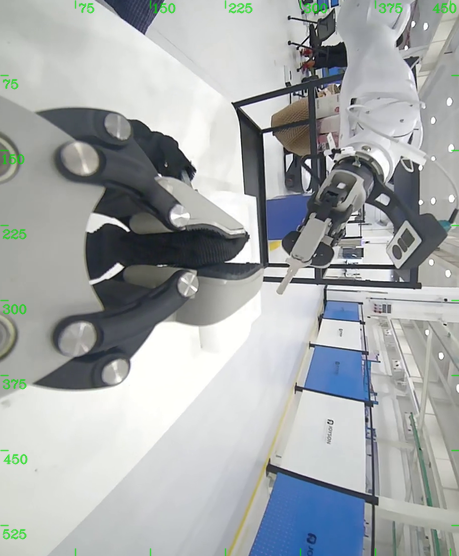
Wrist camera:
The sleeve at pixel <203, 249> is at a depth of 10.9 centimetres.
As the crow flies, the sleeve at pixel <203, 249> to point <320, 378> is 456.3 centimetres.
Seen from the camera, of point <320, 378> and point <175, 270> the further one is point <320, 378>.
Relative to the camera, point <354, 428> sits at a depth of 323.6 centimetres.
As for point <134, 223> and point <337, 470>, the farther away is point <337, 470>.
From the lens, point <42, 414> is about 24.2 centimetres away.
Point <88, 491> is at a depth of 28.7 centimetres.
